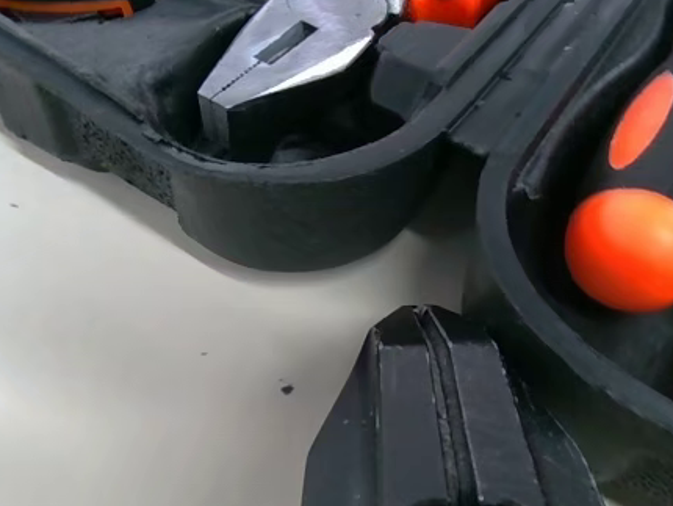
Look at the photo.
Can you tell how far the point at (233, 176) is from the camera? Use cm.
8.9
Find the distance between the point at (564, 157) and the camera. Use cm.
9.9
Can you tell how far the point at (327, 221) is from the camera? Use cm.
9.7
For this image, determine the depth of the point at (55, 450). Use cm.
9.2
The point at (464, 151) is how far from the camera? Use cm.
9.4
What's the spatial distance between the point at (464, 151) and the point at (104, 105)? Use cm.
5.7
how far away is the point at (233, 176) from the point at (327, 221)
Use cm.
1.7
How far off is the point at (104, 105) from whoever took this picture? Use cm.
10.1
